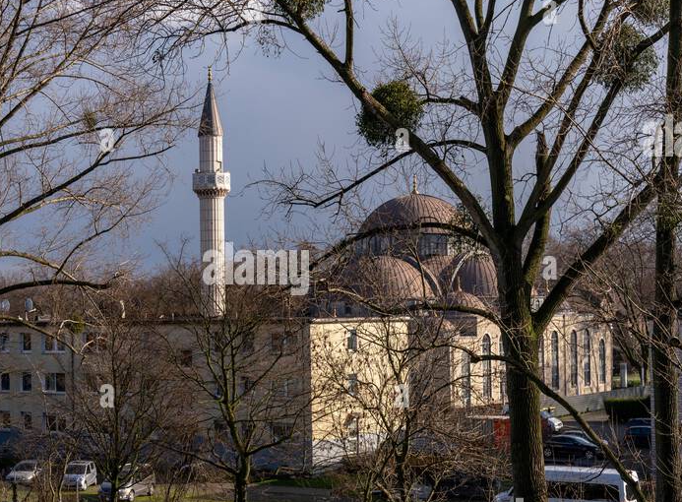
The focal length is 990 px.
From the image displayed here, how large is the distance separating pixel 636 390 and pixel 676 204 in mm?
57431

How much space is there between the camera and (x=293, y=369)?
26.6 m

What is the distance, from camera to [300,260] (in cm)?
1105

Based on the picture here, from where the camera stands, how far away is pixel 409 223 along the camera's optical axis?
1084 centimetres

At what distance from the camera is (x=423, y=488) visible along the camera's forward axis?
121 feet

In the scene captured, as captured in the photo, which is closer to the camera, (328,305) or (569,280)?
(569,280)

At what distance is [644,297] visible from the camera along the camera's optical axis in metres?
10.3

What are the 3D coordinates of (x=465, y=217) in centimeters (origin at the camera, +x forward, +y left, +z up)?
(1177, -144, 39)

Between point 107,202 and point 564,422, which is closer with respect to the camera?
point 107,202

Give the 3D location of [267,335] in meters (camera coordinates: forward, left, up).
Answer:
(26.12, 1.97, -2.24)

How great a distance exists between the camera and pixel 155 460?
29.4 m

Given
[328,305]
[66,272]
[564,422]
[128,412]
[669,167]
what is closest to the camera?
[669,167]

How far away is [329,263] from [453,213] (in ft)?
8.84

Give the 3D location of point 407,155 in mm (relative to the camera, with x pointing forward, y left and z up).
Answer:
(10625, -698, 1008)

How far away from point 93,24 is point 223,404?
13404 mm

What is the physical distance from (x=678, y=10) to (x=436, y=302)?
12.3ft

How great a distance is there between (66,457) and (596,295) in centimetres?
2248

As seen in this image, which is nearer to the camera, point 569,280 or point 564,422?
point 569,280

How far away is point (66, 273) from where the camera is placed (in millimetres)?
21046

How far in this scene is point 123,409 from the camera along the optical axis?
30143 millimetres

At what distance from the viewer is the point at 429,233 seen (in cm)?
1212

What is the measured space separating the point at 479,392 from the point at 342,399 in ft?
19.0

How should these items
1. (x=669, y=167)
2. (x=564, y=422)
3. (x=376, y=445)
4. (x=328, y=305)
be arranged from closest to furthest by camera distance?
(x=669, y=167), (x=328, y=305), (x=376, y=445), (x=564, y=422)
